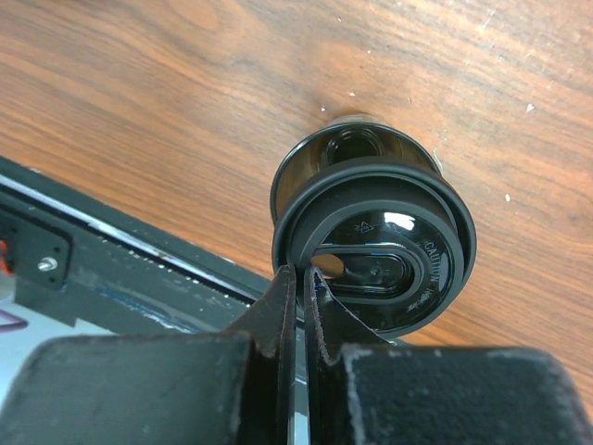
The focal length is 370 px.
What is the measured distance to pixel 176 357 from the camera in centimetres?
3.2

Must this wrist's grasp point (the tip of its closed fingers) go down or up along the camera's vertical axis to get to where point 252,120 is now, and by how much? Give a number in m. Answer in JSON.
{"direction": "up", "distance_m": 0.096}

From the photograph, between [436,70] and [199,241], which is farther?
[199,241]

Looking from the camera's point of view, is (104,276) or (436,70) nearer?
(436,70)

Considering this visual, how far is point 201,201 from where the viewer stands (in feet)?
0.991

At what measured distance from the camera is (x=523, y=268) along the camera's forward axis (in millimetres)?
295

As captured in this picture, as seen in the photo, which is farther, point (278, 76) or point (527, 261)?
point (527, 261)

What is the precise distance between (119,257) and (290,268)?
261 mm

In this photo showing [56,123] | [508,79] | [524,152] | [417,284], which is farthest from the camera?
[56,123]

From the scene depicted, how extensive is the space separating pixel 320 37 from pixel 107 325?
1.126 feet

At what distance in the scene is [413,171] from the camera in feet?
0.456

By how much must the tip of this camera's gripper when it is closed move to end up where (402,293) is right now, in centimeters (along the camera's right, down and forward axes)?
(4.4, 1.0, 0.9)

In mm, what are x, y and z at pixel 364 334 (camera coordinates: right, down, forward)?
(14, 24, 82)

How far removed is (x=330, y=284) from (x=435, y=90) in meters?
0.161

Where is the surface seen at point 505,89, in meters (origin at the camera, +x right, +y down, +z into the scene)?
(0.131, -0.090, 0.235)

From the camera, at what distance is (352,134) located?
0.567ft

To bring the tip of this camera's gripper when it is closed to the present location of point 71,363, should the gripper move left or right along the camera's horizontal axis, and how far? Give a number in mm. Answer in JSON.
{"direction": "left", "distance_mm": 19}

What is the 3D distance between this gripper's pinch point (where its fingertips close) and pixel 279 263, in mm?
13

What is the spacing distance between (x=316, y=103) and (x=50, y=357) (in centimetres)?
24.5

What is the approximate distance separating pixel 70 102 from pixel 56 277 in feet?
0.572

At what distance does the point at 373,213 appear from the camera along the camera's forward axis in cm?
14.0

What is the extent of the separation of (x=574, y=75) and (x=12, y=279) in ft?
1.658

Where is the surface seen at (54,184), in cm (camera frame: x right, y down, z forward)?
(-21.8, -3.8, 31.4)

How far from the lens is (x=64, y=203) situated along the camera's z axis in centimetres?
32.3

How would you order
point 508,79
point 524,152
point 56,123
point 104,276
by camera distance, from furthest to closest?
point 104,276 → point 56,123 → point 524,152 → point 508,79

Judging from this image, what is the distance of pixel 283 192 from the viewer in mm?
182

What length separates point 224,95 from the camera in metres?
0.259
